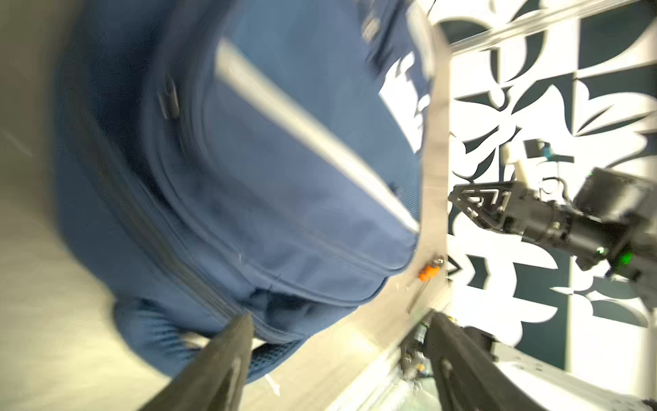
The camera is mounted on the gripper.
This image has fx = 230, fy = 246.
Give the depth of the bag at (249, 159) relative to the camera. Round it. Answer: about 12cm
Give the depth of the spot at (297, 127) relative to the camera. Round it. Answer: about 14cm
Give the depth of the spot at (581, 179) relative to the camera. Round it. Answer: about 58cm
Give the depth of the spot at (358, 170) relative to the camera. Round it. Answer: about 17cm
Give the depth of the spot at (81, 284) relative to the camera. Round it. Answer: about 14cm
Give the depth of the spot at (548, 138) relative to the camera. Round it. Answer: about 62cm
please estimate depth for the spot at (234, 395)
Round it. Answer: about 8cm
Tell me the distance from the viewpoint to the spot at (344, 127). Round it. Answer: about 18cm
